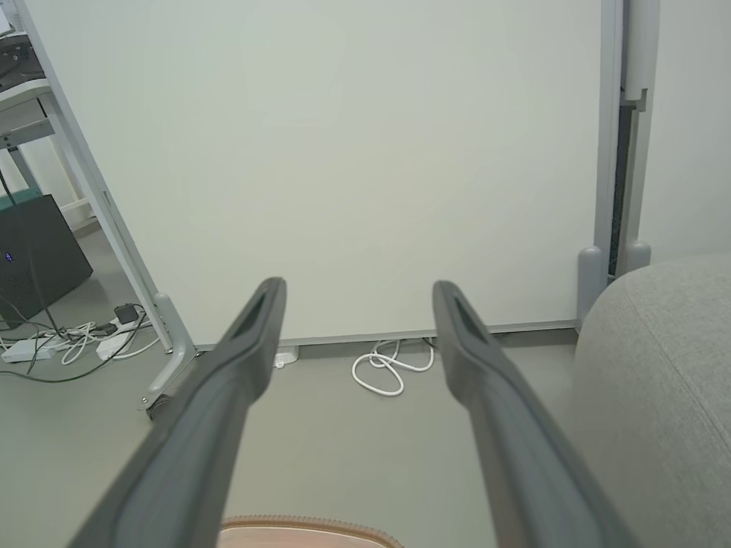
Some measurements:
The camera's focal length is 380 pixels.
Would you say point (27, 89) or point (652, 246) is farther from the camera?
As for point (27, 89) and point (652, 246), the farther away is point (27, 89).
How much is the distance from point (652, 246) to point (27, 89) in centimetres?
The distance separating point (652, 246) and point (27, 89) is roughly 133.4 cm.
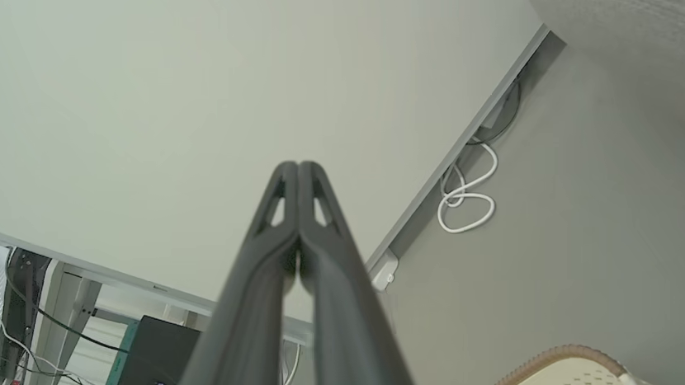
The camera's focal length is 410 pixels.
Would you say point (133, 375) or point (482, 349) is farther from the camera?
As for point (133, 375) and point (482, 349), the farther away is point (133, 375).
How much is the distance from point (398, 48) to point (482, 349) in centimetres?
The distance separating point (398, 48) and point (482, 349) is roughly 53.0 cm.
